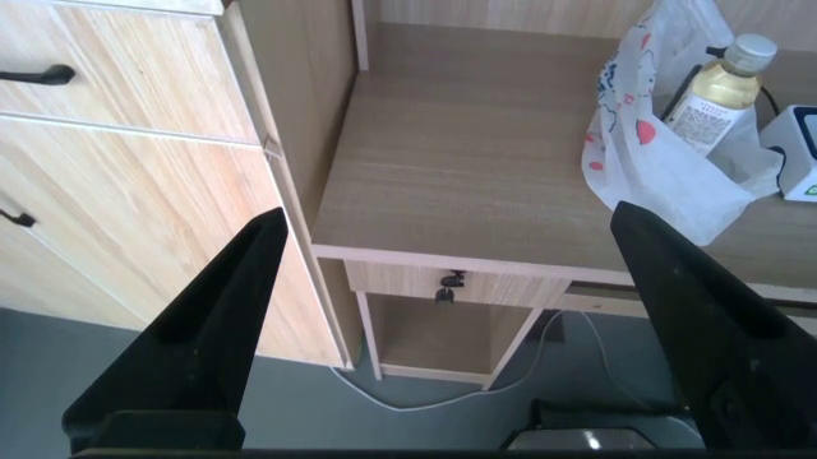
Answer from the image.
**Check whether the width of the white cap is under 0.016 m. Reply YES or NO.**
NO

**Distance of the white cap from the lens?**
0.397 m

